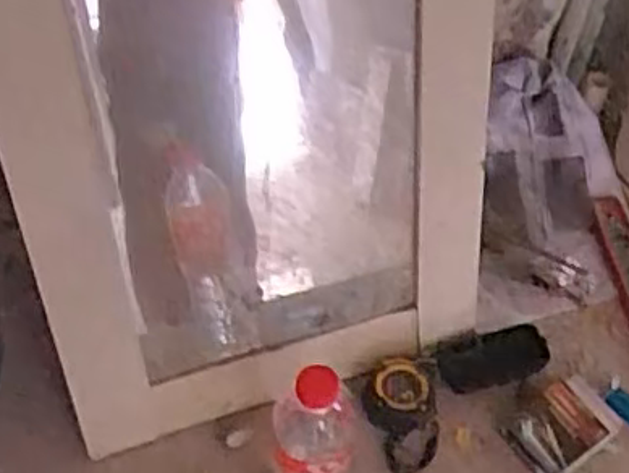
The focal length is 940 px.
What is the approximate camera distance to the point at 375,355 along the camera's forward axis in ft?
2.966

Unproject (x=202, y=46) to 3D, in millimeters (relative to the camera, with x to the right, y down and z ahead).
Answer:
(-82, -140, 713)

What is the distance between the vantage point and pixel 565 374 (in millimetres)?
916

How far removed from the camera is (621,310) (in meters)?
0.965

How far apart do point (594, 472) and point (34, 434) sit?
1.654ft

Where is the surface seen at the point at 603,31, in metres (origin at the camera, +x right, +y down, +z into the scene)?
(0.328, -0.231, 1.070)

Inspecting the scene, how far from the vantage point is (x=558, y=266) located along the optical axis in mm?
993

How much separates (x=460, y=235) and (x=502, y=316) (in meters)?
0.123

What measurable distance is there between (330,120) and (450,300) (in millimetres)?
239

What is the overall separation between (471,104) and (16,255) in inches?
15.95

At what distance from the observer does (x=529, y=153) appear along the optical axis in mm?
1064

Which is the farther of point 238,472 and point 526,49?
point 526,49

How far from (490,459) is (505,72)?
0.419m

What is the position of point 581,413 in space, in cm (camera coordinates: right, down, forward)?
(25.7, 17.0, 88.7)

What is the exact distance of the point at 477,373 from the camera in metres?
0.908

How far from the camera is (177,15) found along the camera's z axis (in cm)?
68.0

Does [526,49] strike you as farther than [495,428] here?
Yes

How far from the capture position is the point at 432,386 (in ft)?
2.864

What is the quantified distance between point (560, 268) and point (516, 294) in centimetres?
5.6

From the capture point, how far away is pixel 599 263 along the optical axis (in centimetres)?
100.1
